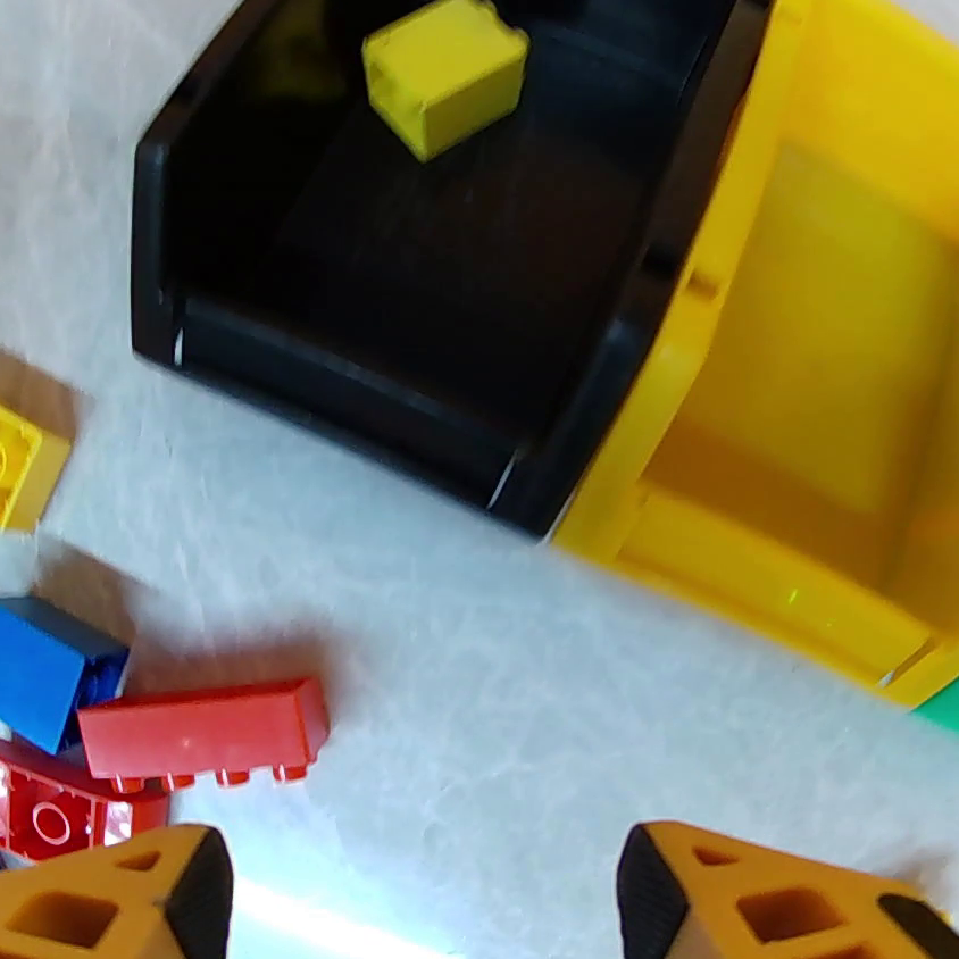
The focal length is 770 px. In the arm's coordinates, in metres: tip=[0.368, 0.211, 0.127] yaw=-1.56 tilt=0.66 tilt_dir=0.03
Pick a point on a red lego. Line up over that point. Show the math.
Red lego: at (235, 731)
Going straight down, the gripper lands at: (422, 713)
Offset right in the picture ~ -0.047 m
Offset up in the picture ~ -0.001 m
Picture right, in the arm's axes = (cos(yaw), sin(yaw)) = (cos(-1.56), sin(-1.56)) = (0.011, -1.000)
Picture up, in the arm's axes = (-sin(yaw), cos(yaw)) = (1.000, 0.011)
Move = offset right * picture right + offset up * picture up = -0.047 * (0.011, -1.000) + (-0.001) * (1.000, 0.011) = (-0.002, 0.047) m
Target = tip + move = (0.368, 0.211) + (-0.002, 0.047) = (0.366, 0.258) m
Length of the move = sqrt((-0.002)**2 + 0.047**2) = 0.047 m
Lined up before the move (within 0.02 m)? 0.047 >= 0.02, so no
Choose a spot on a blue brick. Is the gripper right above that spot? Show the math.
Blue brick: at (33, 666)
Going straight down, the gripper lands at: (422, 713)
Offset right in the picture ~ -0.106 m
Offset up in the picture ~ 0.011 m
Picture right, in the arm's axes = (cos(yaw), sin(yaw)) = (cos(-1.56), sin(-1.56)) = (0.011, -1.000)
Picture up, in the arm's axes = (-sin(yaw), cos(yaw)) = (1.000, 0.011)
Move = offset right * picture right + offset up * picture up = -0.106 * (0.011, -1.000) + 0.011 * (1.000, 0.011) = (0.010, 0.106) m
Target = tip + move = (0.368, 0.211) + (0.010, 0.106) = (0.378, 0.317) m
Length of the move = sqrt(0.010**2 + 0.106**2) = 0.106 m
Lined up (within 0.02 m)? 0.106 >= 0.02, so no
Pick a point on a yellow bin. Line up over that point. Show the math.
Yellow bin: at (841, 456)
Going straight down, the gripper lands at: (422, 713)
Offset right in the picture ~ 0.131 m
Offset up in the picture ~ 0.071 m
Picture right, in the arm's axes = (cos(yaw), sin(yaw)) = (cos(-1.56), sin(-1.56)) = (0.011, -1.000)
Picture up, in the arm's axes = (-sin(yaw), cos(yaw)) = (1.000, 0.011)
Move = offset right * picture right + offset up * picture up = 0.131 * (0.011, -1.000) + 0.071 * (1.000, 0.011) = (0.072, -0.130) m
Target = tip + move = (0.368, 0.211) + (0.072, -0.130) = (0.440, 0.081) m
Length of the move = sqrt(0.072**2 + (-0.130)**2) = 0.149 m
Lined up before the move (within 0.02 m)? 0.149 >= 0.02, so no
